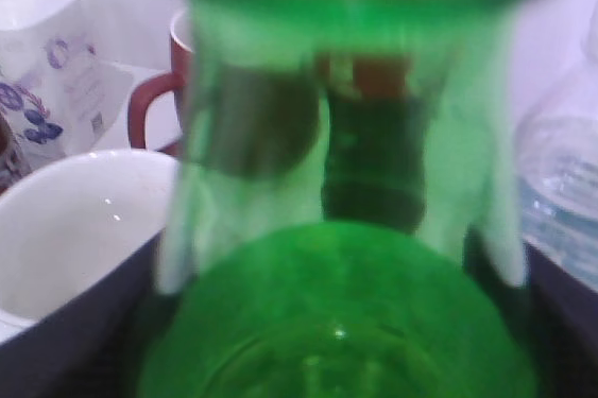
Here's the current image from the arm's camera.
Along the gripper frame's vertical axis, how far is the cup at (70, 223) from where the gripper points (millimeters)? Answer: 41 down
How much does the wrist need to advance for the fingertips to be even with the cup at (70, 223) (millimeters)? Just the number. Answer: 84
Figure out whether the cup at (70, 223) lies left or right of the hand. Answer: left
